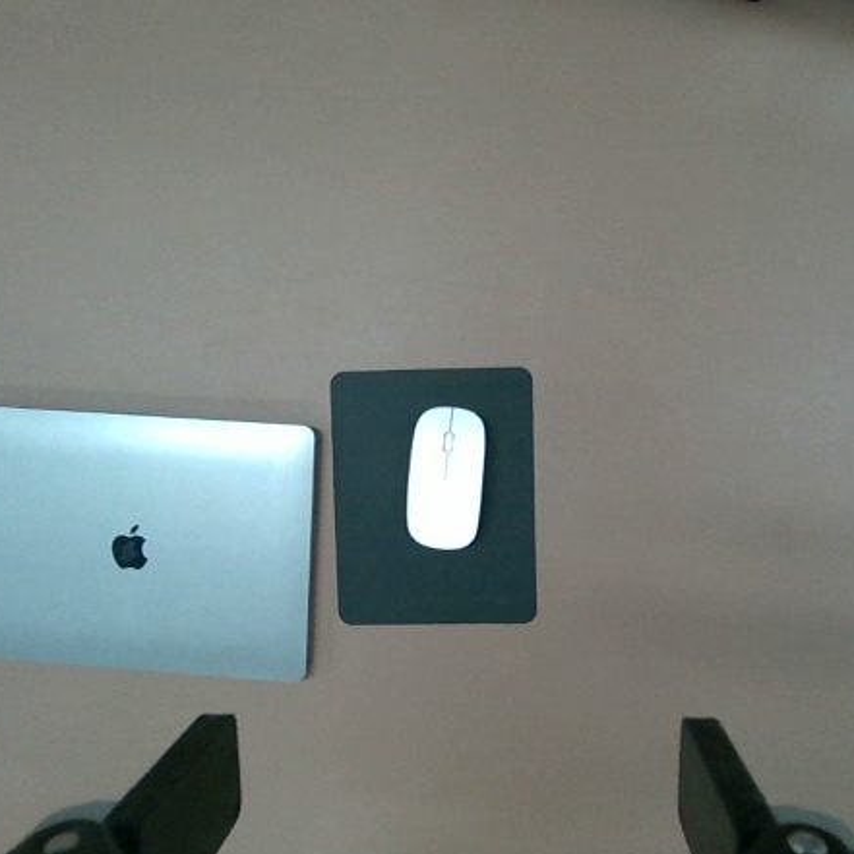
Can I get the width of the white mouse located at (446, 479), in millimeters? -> Somewhere near 58 millimeters.
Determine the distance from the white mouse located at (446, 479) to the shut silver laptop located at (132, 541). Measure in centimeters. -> Approximately 26.6 centimeters.
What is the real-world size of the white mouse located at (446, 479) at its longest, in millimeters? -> That's around 113 millimeters.
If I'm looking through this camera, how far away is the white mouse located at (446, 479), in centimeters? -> 59.5 centimeters or so.
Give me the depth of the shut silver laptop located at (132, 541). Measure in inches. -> Depth: 24.2 inches.
